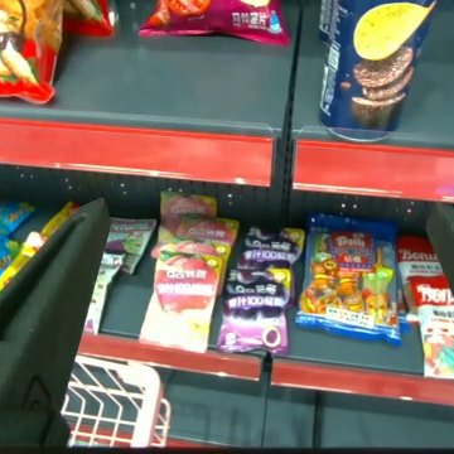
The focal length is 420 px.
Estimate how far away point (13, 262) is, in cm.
75.9
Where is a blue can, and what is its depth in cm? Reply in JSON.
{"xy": [380, 27], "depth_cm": 26.8}
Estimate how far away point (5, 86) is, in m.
0.38
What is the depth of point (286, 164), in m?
0.35
